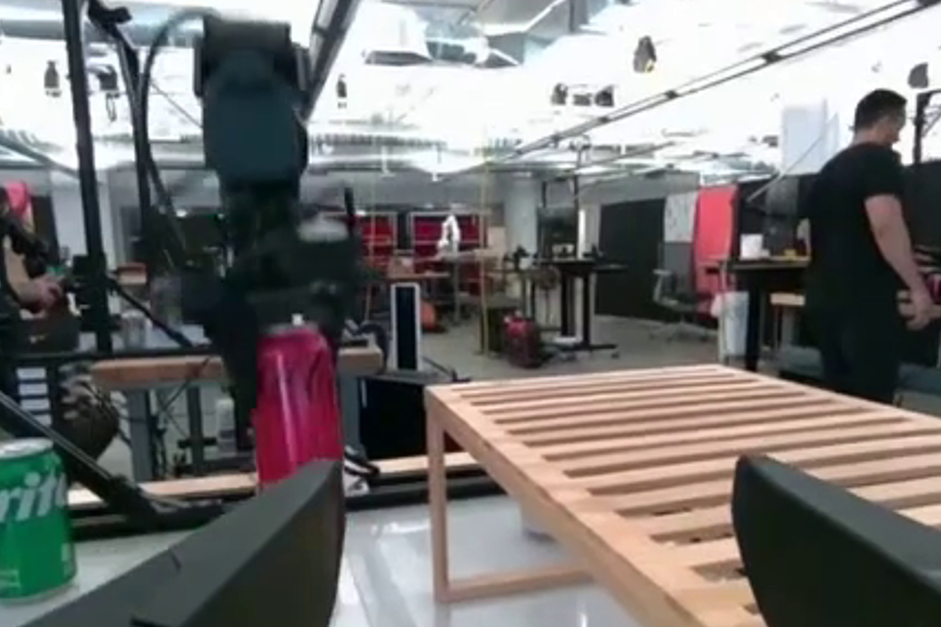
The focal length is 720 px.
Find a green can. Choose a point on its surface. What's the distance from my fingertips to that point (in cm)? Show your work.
Where the fingertips would meet: at (535, 503), depth ~ 10.9 cm
Green can: at (18, 473), depth ~ 57.1 cm
Forward = object depth - fingertip depth = 57.1 - 10.9 = 46.2 cm
Right of the fingertips ~ -36.9 cm
Down from the fingertips ~ 5.5 cm
Distance = sqrt(forward**2 + right**2 + down**2) = sqrt(46.2**2 + (-36.9)**2 + 5.5**2) = 59.4 cm
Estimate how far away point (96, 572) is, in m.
0.64
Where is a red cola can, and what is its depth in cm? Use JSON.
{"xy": [299, 407], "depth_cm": 53.2}
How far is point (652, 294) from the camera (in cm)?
488.0
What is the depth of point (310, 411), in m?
0.54
